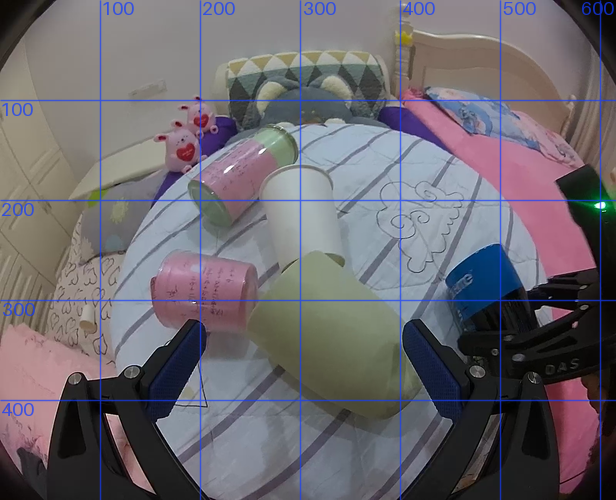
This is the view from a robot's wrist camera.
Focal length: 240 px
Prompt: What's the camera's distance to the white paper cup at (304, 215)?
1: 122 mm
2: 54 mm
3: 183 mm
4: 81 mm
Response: 3

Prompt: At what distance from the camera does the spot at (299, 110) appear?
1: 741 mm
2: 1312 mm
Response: 1

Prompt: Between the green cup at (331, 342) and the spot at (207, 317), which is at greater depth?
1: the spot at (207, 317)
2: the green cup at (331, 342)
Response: 1

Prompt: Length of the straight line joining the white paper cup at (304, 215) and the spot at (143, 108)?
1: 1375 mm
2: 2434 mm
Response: 1

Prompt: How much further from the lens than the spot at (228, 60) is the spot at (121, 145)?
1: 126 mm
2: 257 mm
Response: 2

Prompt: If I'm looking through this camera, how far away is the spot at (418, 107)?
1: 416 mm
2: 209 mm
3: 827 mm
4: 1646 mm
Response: 3

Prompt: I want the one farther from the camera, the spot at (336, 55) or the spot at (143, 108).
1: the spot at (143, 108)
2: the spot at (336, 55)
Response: 1

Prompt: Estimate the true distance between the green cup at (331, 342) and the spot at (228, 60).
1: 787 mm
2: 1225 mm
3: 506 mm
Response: 2

